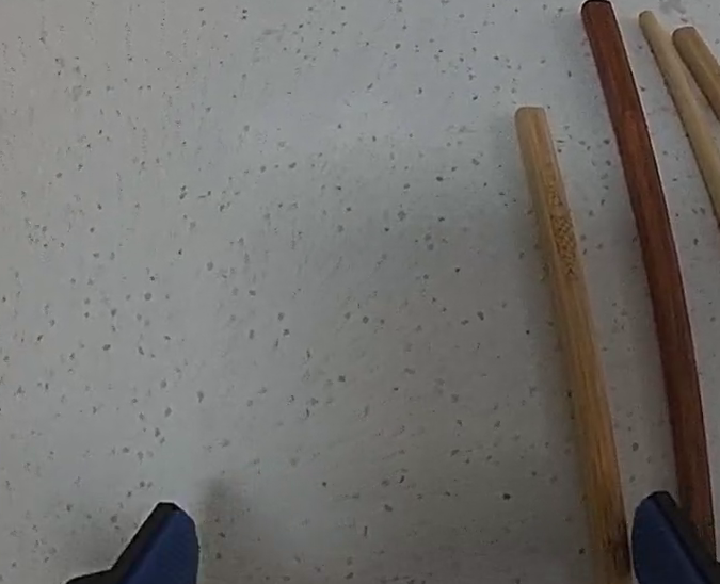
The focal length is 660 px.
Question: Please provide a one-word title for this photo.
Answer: Sticks

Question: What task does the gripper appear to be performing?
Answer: Picking up or arranging sticks

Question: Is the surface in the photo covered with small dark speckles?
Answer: Yes, the surface is covered with small dark speckles.

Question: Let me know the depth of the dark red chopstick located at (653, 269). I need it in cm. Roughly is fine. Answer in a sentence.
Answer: It's about 13 cm away.

